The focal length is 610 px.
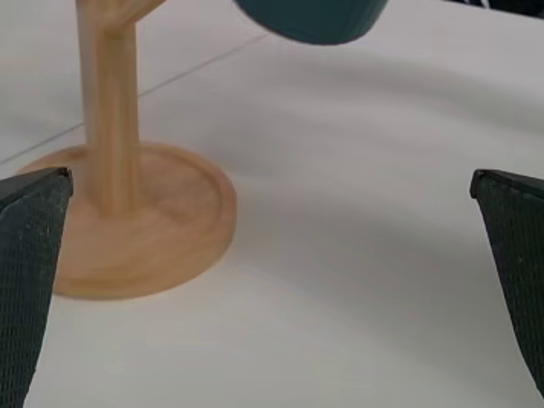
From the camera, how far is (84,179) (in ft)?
1.052

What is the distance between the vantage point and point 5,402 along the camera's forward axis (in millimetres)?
72

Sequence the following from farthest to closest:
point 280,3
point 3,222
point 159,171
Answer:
point 159,171
point 280,3
point 3,222

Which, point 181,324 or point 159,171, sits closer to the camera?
point 181,324

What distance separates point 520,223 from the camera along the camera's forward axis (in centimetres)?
9.1

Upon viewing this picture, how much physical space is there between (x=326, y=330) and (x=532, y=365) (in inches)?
7.00

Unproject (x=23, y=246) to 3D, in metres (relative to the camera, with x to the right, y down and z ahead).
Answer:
(-0.033, 0.006, 0.078)

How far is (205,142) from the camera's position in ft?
1.249

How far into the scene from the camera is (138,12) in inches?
8.45

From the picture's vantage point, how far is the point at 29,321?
3.15 inches

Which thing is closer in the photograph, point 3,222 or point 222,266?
point 3,222

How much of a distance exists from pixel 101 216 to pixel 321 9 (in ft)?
0.479

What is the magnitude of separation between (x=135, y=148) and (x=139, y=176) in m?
0.017

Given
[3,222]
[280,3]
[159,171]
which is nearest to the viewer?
[3,222]

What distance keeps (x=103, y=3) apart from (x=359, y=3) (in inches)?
4.18

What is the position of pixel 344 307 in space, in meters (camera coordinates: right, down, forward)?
(0.031, 0.045, 0.274)

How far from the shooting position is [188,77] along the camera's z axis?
0.464 m

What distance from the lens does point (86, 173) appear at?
325 millimetres

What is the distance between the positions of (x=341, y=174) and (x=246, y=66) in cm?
17.0

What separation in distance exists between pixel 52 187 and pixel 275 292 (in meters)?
0.197

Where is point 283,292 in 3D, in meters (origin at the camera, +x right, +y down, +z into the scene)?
(0.005, 0.040, 0.280)

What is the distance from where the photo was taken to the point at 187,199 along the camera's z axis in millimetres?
314

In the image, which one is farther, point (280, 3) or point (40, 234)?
point (280, 3)
